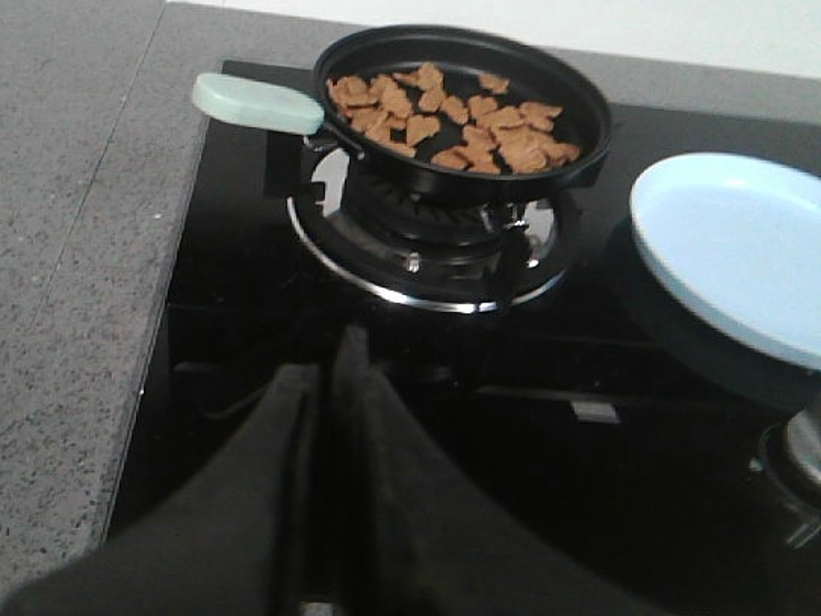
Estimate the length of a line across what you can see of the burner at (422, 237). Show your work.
True size ~ 16.4 cm
Edges: (288, 211), (566, 265)
Size in the image = sqrt((566 - 288)**2 + (265 - 211)**2) = 283 px
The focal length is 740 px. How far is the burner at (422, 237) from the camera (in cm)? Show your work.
Distance from the camera = focal length * true size / size in the image = 740 * 16.4 / 283 = 42.9 cm
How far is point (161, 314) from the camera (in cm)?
37.6
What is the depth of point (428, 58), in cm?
46.8
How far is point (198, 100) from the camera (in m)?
0.320
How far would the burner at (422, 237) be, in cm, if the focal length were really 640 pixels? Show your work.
Distance from the camera = focal length * true size / size in the image = 640 * 16.4 / 283 = 37.1 cm
